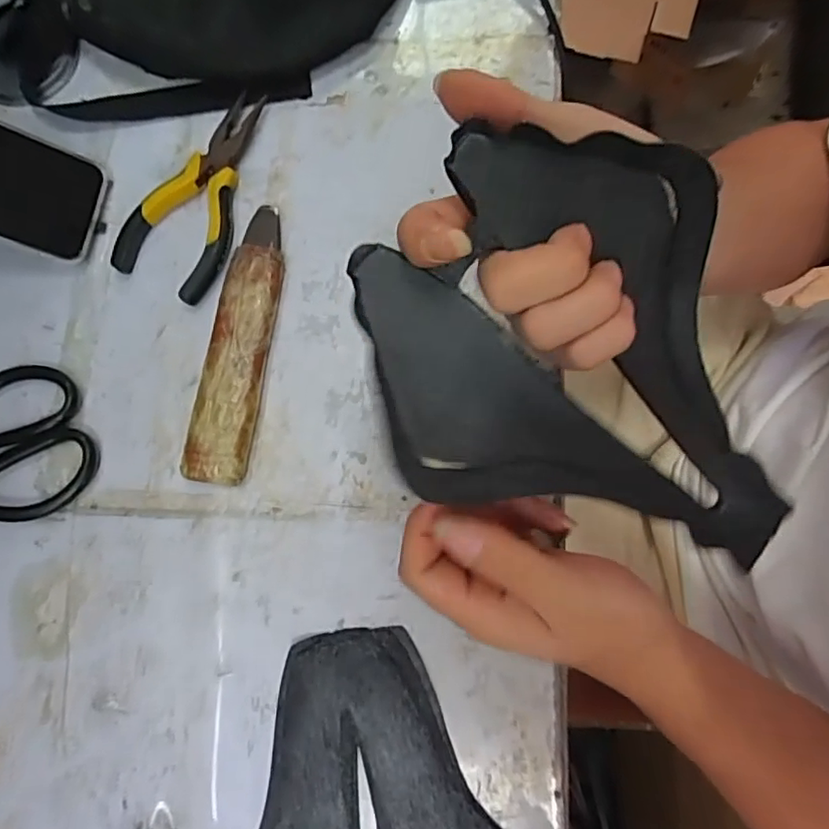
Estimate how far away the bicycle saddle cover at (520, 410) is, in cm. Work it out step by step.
Edges: (479, 119), (479, 505)
Actual span across the line of sight ≈ 17.6 cm
Apparent span = 505 - 119 = 386 px
Focal length ≈ 580 px
Distance = focal length × actual span / apparent span = 580 × 17.6 / 386 = 26.4 cm
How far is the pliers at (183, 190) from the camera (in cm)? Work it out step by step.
Edges: (264, 96), (116, 270)
Actual span across the line of sight ≈ 15.8 cm
Apparent span = √((264 - 116)² + (270 - 96)²) = 228 px
Distance = focal length × actual span / apparent span = 580 × 15.8 / 228 = 40.2 cm
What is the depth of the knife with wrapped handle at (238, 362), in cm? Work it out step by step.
Edges: (271, 206), (210, 482)
Actual span across the line of sight ≈ 18.8 cm
Apparent span = √((271 - 210)² + (482 - 206)²) = 283 px
Distance = focal length × actual span / apparent span = 580 × 18.8 / 283 = 38.5 cm
